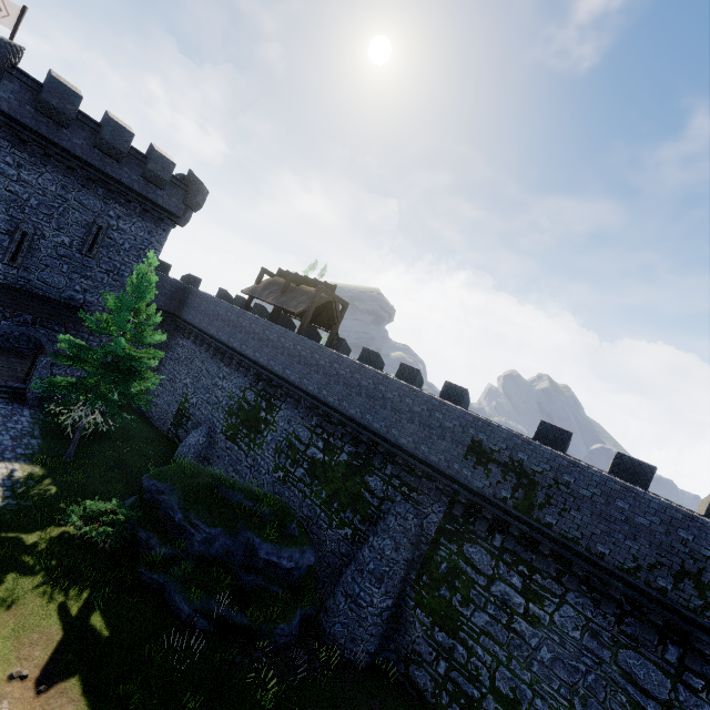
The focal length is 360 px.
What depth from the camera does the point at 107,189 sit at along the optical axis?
20.9 metres

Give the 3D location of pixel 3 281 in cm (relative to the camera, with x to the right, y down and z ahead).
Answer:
(-1878, -395, 1898)

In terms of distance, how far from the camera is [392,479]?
51.3ft

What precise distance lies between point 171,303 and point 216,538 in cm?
2053

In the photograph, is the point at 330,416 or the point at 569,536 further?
the point at 330,416

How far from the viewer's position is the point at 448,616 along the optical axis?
1313 centimetres

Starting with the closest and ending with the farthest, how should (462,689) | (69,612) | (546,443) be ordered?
1. (69,612)
2. (462,689)
3. (546,443)

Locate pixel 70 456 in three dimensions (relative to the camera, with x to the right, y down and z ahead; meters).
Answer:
(-13.69, 4.88, 17.08)

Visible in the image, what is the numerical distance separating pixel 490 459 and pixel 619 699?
23.6ft

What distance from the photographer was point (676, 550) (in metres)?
10.0

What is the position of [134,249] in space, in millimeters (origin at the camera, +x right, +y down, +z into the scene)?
(-14248, -6855, 22969)

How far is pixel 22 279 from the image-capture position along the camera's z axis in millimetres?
19500

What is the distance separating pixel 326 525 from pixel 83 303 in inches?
777

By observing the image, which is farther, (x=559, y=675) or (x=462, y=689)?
(x=462, y=689)

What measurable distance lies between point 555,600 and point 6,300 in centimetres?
2835

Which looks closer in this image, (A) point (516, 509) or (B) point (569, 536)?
(B) point (569, 536)

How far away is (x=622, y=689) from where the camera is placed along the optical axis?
10258 mm

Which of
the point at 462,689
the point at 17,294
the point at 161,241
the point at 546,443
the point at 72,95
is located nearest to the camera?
the point at 462,689

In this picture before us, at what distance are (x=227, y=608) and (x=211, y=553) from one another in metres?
1.95

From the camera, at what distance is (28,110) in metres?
17.3

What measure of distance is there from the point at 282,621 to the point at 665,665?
454 inches

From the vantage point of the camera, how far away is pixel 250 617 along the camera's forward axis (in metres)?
12.4

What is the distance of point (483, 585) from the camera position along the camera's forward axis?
503 inches
